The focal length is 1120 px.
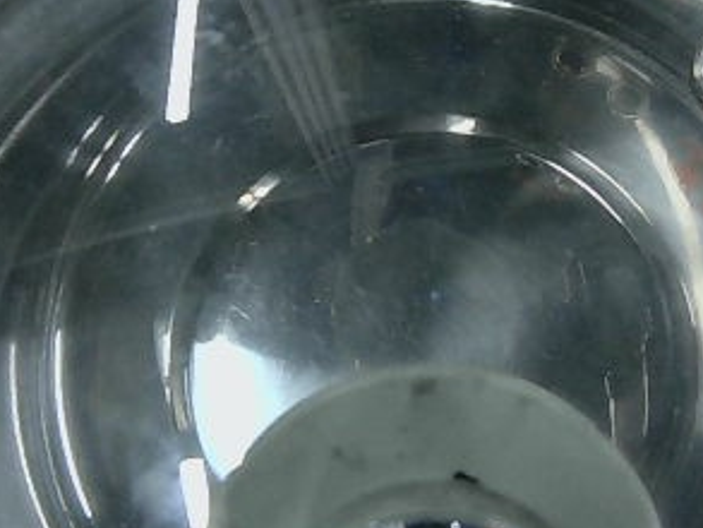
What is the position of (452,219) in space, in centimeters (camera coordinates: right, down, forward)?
(2.3, -1.0, 24.9)

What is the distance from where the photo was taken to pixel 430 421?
0.514 ft

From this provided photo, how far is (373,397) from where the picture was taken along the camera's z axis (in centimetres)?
15.9

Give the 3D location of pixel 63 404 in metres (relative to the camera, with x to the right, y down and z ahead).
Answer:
(-0.061, 0.030, 0.242)

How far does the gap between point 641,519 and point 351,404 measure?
1.77 inches

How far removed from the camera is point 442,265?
0.254m

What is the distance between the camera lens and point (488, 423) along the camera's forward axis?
0.513 feet

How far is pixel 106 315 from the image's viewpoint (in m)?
0.243

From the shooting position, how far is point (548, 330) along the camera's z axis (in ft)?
0.839

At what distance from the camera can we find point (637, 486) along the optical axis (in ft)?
0.528

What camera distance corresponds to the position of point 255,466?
0.161 meters

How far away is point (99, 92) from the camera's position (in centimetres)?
21.0

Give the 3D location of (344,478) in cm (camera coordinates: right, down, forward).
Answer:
(-0.1, 2.9, 15.5)
